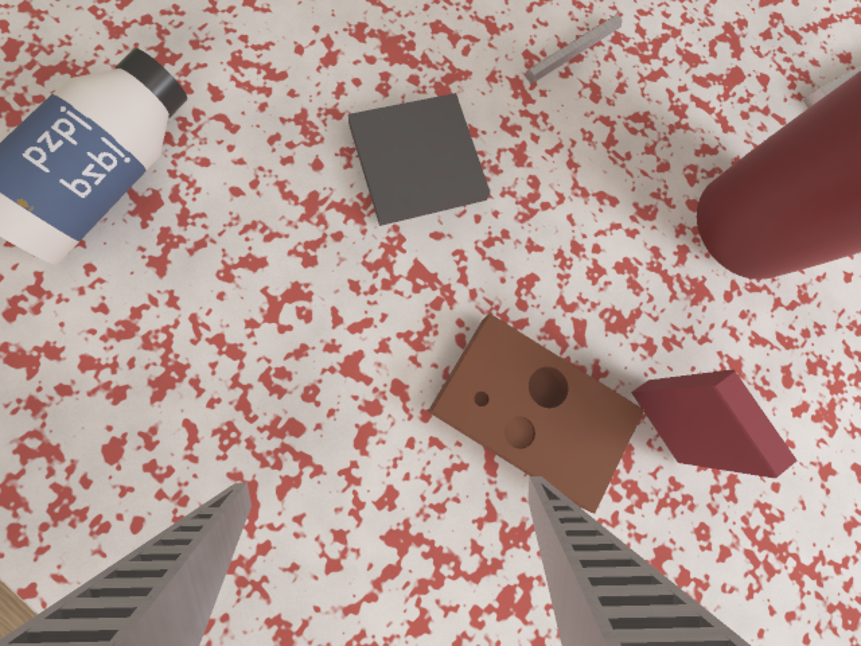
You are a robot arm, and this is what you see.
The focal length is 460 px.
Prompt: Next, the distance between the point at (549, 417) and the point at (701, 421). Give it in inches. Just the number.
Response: 2.7

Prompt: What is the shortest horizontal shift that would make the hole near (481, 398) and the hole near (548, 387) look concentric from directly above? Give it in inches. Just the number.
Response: 1.4

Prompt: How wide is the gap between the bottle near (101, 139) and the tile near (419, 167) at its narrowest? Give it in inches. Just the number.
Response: 3.3

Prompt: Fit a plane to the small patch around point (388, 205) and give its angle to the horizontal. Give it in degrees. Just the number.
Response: 0

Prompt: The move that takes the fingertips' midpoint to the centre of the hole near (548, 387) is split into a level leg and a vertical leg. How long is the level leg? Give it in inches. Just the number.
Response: 3.6

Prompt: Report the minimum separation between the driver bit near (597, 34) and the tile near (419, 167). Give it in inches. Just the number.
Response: 2.0

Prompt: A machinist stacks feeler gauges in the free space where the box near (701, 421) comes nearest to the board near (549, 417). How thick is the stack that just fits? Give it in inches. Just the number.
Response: 0.3

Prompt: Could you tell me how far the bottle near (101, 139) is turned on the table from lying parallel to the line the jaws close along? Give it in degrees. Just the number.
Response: 55

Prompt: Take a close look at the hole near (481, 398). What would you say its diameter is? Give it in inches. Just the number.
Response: 0.3

